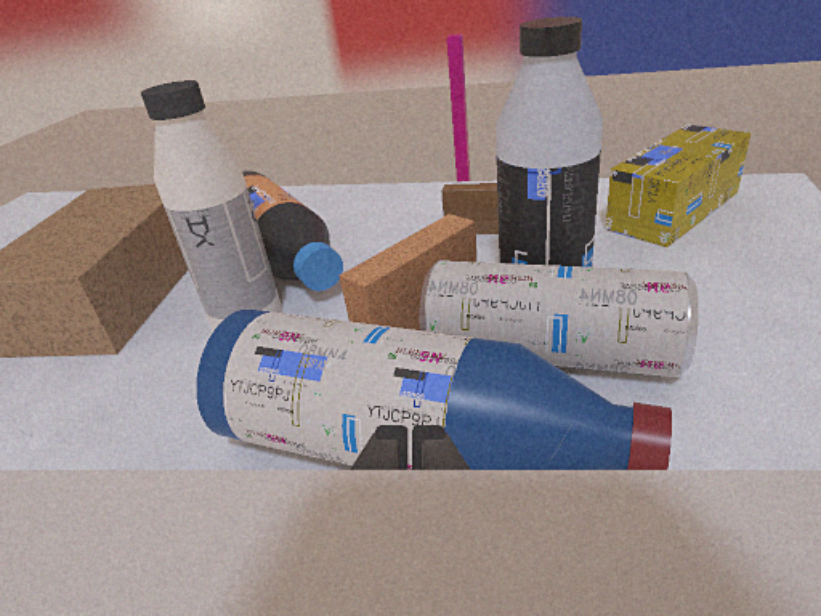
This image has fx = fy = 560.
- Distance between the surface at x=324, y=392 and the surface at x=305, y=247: 0.160 meters
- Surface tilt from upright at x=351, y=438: 10 degrees
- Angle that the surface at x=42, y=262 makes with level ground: 0 degrees
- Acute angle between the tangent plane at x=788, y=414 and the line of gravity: 90 degrees
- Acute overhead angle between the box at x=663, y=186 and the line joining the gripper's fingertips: 42 degrees
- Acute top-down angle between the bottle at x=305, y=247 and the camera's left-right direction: 58 degrees
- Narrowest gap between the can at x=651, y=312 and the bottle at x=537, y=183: 0.008 meters
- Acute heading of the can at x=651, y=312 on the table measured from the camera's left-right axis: 16 degrees
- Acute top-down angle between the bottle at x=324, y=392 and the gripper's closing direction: 20 degrees
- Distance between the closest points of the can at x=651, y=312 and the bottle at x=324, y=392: 0.023 meters
